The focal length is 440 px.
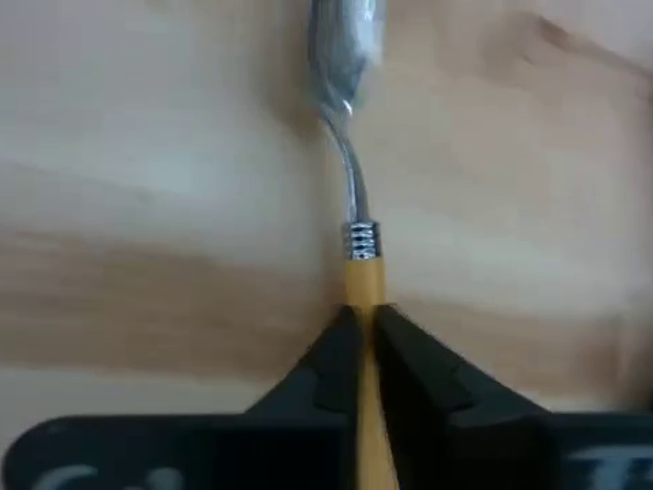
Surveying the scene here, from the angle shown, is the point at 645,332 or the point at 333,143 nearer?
the point at 333,143

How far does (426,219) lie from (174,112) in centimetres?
7.4

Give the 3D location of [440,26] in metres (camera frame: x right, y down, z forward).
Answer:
(0.034, -0.066, 0.134)

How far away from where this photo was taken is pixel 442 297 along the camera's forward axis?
0.432 ft

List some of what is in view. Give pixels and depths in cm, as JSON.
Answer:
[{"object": "spoon", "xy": [348, 164], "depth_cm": 11.0}]

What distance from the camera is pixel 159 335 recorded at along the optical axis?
4.02 inches

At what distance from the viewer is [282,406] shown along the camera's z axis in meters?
0.06

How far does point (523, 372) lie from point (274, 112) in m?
0.11

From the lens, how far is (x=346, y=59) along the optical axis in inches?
4.15

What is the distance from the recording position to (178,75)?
10.5cm

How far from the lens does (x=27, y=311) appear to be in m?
0.09

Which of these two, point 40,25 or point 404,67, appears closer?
point 40,25

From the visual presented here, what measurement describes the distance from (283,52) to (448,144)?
5.5 cm

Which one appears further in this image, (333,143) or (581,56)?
(581,56)

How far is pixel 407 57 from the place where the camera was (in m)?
0.13

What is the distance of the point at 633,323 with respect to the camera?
16.5 cm

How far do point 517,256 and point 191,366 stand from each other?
0.344 feet

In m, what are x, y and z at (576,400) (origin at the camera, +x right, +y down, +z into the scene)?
(0.087, 0.054, 0.152)
